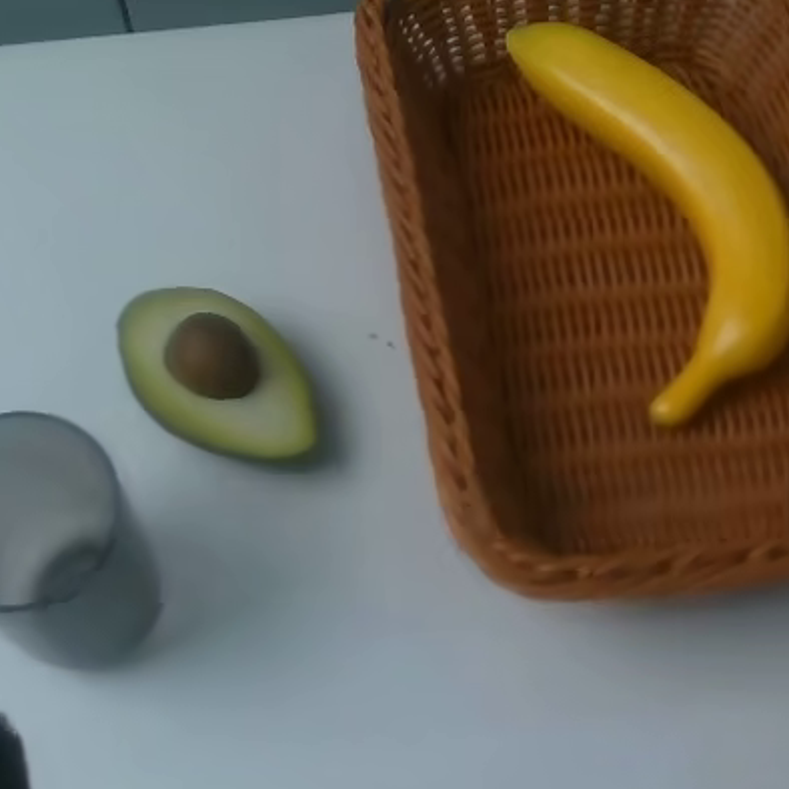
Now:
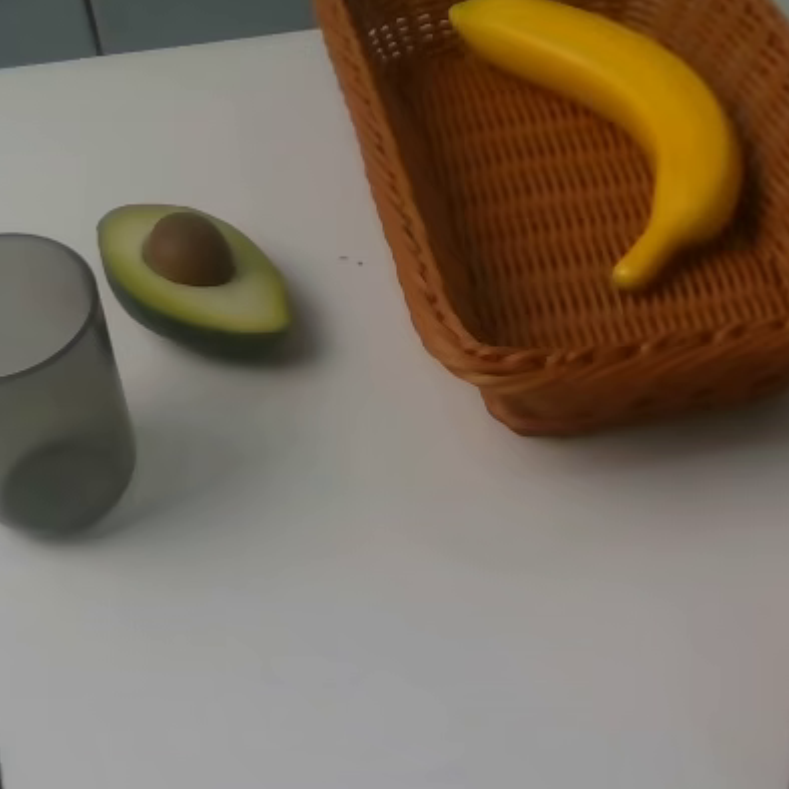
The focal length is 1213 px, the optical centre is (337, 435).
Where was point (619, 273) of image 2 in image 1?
[659, 409]
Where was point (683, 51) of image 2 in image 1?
[757, 110]
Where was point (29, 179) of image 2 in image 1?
[44, 213]
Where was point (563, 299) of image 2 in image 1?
[598, 421]
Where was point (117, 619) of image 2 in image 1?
[135, 771]
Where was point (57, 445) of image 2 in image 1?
[78, 634]
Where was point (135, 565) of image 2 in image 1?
[153, 709]
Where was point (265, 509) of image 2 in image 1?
[282, 651]
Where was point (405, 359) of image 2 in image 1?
[431, 475]
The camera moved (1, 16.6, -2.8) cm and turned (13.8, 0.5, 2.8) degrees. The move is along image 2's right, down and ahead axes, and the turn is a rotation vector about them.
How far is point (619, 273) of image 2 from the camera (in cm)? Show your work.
Match in image 1: (659, 409)
Lens distortion: small
Corrected for the turn = (659, 409) rotated by (-13.8, -0.5, -2.8) degrees = (660, 689)
Shift in y = 689 - 273 = 416 px
Pixels from centre = 689 - 435 = 254 px
Depth = (focal length * move down - pixels from centre * move ahead) / shift = (1213 * 16.6 - 254 * (-2.8)) / 416 = (20135.8 - (-711.2)) / 416 = 20847 / 416 = 50.1 cm
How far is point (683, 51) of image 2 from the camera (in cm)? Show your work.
Match in image 1: (757, 110)
Lens distortion: small
Corrected for the turn = (757, 110) rotated by (-13.8, -0.5, -2.8) degrees = (722, 391)
Shift in y = 391 - 51 = 340 px
Pixels from centre = 391 - 435 = -44 px
Depth = (focal length * move down - pixels from centre * move ahead) / shift = (1213 * 16.6 - (-44) * (-2.8)) / 340 = (20135.8 - 123.2) / 340 = 20012.6 / 340 = 58.9 cm
